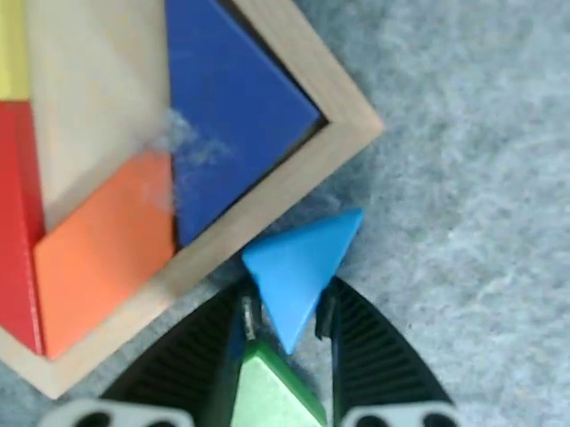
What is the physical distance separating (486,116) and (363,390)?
7.6 cm

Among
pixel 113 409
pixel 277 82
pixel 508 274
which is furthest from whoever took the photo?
pixel 508 274

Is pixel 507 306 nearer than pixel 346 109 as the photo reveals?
No

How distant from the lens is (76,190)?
105mm

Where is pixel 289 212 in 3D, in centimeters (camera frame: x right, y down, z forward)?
(-0.2, -0.1, 11.1)

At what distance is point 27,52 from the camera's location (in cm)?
9.4

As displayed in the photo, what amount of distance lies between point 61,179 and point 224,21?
0.189 feet

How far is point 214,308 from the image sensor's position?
10.4cm

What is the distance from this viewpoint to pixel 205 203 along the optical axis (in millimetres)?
101

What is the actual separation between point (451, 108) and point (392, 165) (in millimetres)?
21

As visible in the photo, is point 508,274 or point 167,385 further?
point 508,274

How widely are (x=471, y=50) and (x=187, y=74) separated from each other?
0.230 ft

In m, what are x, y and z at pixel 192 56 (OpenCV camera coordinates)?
(-0.023, -0.035, 0.091)

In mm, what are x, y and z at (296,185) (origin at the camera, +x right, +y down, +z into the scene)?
(0, -7, 102)

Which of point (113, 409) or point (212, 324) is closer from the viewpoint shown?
point (113, 409)

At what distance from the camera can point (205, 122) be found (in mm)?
95

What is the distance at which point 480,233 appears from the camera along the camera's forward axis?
0.12m

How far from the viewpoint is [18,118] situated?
3.68 inches

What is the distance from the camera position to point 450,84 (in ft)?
0.34

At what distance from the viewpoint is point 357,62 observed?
101 millimetres

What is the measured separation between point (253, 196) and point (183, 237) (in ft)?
0.07

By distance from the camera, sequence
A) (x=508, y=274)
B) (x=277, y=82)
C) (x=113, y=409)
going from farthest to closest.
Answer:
(x=508, y=274), (x=277, y=82), (x=113, y=409)
